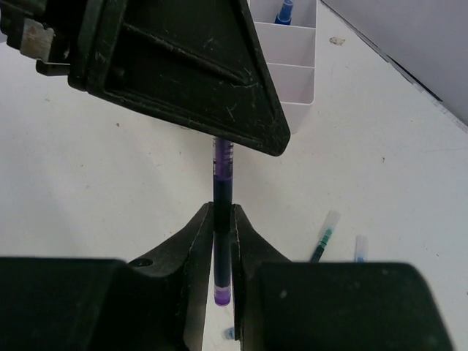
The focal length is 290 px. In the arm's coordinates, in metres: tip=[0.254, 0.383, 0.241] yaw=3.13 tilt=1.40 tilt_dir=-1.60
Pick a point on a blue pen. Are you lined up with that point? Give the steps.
Blue pen: at (283, 17)
Spot straight below the gripper: (222, 211)
Offset right in the image ≈ 0.079 m
Offset up in the image ≈ 0.328 m
Image right, in the arm's axes = (cos(yaw), sin(yaw)) = (cos(3.13), sin(3.13)) = (-1.000, 0.012)
Image up, in the arm's axes = (-sin(yaw), cos(yaw)) = (-0.012, -1.000)
Move = offset right · image right + offset up · image up = 0.079 · (-1.000, 0.012) + 0.328 · (-0.012, -1.000) = (-0.083, -0.327) m
Target = tip + move = (0.254, 0.383) + (-0.083, -0.327) = (0.171, 0.056) m
Length of the move = √((-0.083)² + (-0.327)²) = 0.337 m
Lined up (within 0.02 m)? 0.337 ≥ 0.02, so no
